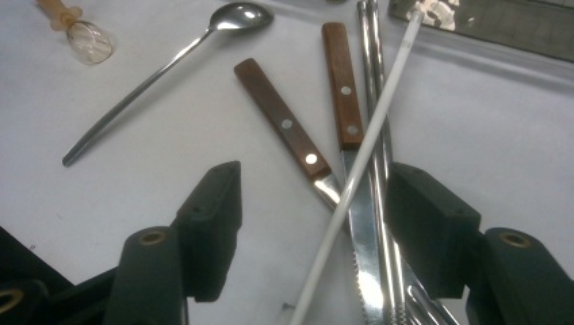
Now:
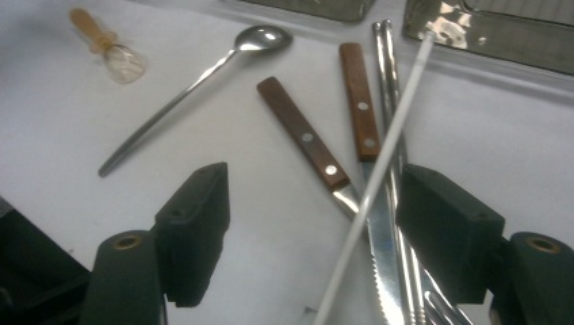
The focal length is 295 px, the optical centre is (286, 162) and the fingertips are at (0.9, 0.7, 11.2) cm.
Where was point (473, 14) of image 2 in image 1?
out of view
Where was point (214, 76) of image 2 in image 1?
[188, 57]
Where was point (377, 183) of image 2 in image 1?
[359, 173]
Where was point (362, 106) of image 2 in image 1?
[345, 91]
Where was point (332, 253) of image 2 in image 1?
[312, 247]
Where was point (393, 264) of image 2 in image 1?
[374, 258]
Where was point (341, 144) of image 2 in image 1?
[323, 131]
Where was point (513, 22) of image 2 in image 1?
[504, 2]
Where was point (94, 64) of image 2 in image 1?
[56, 42]
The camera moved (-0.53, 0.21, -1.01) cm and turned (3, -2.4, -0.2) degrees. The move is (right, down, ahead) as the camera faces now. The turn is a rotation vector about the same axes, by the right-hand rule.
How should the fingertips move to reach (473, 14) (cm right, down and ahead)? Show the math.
Match in image 1: out of view, so can't triangulate
Depth ≈ 18.0 cm
Right of the camera ≈ 11.5 cm
Down from the camera ≈ -9.2 cm
From the fingertips = (right, down, depth) − fingertips = (11.5, -9.2, 18.0) − (0.9, 0.7, 11.2) = (10.6, -9.9, 6.8) cm
Would closing now pinch that exact spot? no
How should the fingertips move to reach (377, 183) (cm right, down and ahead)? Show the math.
Match in image 1: (359, 173)
Lens distortion: small
Corrected for the turn = (359, 173) rotated by (-3, 2.4, 0.2) degrees = (372, 189)
Shift in y = 189 − 183 = 6 px, too small to triangulate
Depth ≈ 15.5 cm
Right of the camera = (x − centre x) × depth ÷ focal length = (377 − 286) × 15.5 ÷ 295 = 4.8 cm
Down from the camera = (y − centre y) × depth ÷ focal length = (183 − 162) × 15.5 ÷ 295 = 1.1 cm
From the fingertips = (right, down, depth) − fingertips = (4.8, 1.1, 15.5) − (0.9, 0.7, 11.2) = (3.9, 0.4, 4.3) cm
Would closing now pinch that exact spot? no
